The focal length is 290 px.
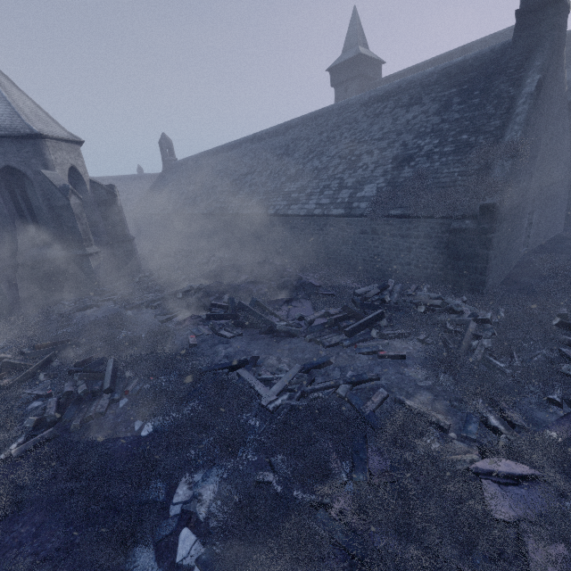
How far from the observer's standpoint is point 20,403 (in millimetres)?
6398

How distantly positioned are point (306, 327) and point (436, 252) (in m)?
5.80

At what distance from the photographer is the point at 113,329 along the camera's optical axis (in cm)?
1034

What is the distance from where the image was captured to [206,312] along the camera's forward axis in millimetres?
10820

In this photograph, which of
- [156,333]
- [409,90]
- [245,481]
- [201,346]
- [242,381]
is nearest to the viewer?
[245,481]

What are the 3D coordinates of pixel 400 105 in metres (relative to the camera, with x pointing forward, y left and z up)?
(14.44, -5.80, 9.09)

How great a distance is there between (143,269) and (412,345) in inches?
637

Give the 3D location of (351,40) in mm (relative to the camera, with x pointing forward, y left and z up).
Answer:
(28906, -6730, 24796)

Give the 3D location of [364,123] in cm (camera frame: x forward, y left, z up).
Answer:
(1563, -432, 887)

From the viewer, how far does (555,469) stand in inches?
153

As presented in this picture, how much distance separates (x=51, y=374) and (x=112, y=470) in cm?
487

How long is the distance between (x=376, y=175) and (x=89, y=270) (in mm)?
14407

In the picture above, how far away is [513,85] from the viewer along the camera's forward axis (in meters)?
10.7

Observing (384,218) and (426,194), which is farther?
(384,218)

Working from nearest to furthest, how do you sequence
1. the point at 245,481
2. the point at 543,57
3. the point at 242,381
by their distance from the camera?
the point at 245,481 < the point at 242,381 < the point at 543,57

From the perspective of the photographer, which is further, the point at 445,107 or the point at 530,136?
the point at 445,107

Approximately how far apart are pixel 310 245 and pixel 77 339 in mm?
10972

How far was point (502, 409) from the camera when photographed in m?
5.13

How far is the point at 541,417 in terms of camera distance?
508 centimetres

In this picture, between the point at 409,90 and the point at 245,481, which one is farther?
the point at 409,90

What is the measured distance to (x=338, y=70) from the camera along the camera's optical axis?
29.7 meters

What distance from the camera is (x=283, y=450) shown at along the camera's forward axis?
467cm

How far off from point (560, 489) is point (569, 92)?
77.6ft
